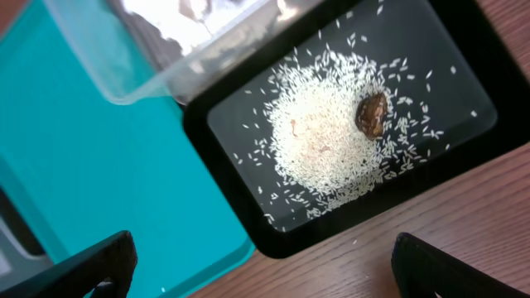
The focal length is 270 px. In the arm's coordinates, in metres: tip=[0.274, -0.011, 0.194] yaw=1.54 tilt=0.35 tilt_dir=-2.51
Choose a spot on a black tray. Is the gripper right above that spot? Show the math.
Black tray: at (484, 136)
Going straight down, the gripper lands at: (304, 152)
Gap right in the image ≈ 0.164 m
Gap up in the image ≈ 0.022 m
Image right, in the arm's axes = (cos(yaw), sin(yaw)) = (cos(1.54), sin(1.54)) = (0.031, 1.000)
Image up, in the arm's axes = (-sin(yaw), cos(yaw)) = (-1.000, 0.031)
Move = gap right × image right + gap up × image up = 0.164 × (0.031, 1.000) + 0.022 × (-1.000, 0.031) = (-0.017, 0.165) m
Target = tip + move = (0.274, -0.011) + (-0.017, 0.165) = (0.257, 0.154) m
Distance to move = √((-0.017)² + 0.165²) = 0.166 m
Lined up (within 0.02 m)? 0.166 ≥ 0.02, so no
